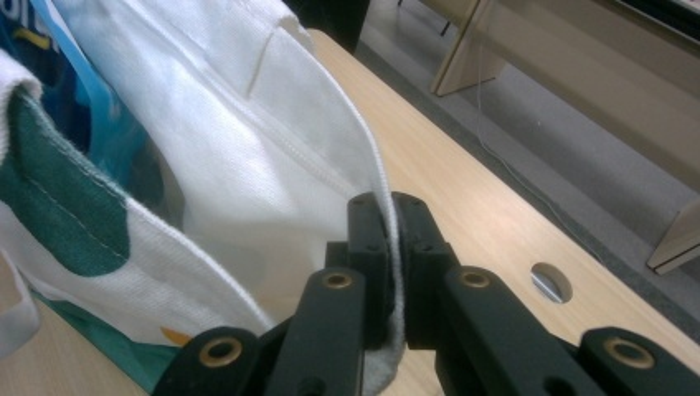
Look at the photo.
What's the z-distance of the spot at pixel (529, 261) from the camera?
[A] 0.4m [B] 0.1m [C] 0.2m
A
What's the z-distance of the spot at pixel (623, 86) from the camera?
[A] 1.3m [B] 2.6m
A
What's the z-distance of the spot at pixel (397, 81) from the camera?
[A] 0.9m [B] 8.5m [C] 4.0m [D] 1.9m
D
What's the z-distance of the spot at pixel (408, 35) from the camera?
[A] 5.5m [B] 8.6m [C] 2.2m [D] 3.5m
C
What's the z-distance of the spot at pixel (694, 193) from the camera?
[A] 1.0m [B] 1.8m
B
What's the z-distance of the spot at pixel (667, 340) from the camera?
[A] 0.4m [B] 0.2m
A
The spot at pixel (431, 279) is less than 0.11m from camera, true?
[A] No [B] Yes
B
